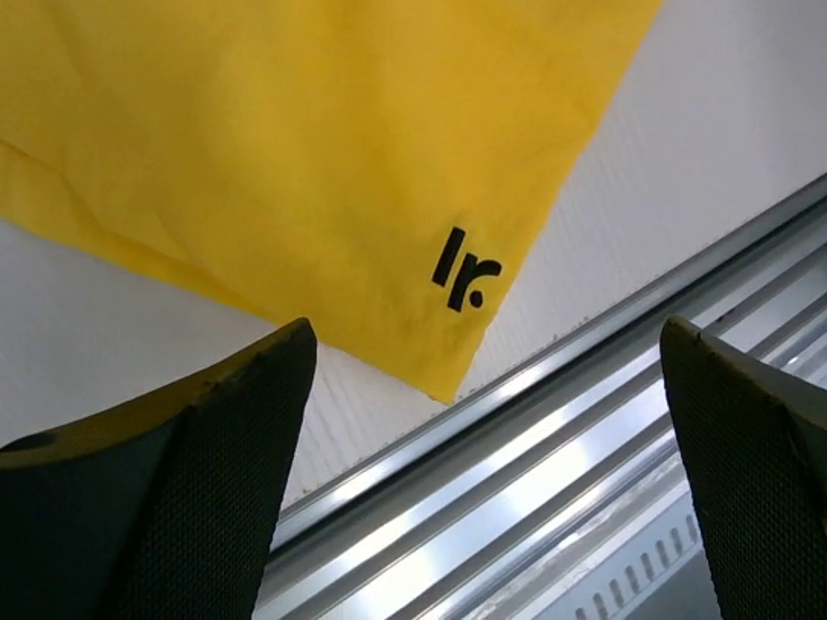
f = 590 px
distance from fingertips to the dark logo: 9.5 centimeters
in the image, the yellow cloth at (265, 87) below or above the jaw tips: Above
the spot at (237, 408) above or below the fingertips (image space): Below
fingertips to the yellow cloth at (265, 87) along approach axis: 8.3 centimeters
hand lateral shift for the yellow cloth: Left: 7.1 centimeters
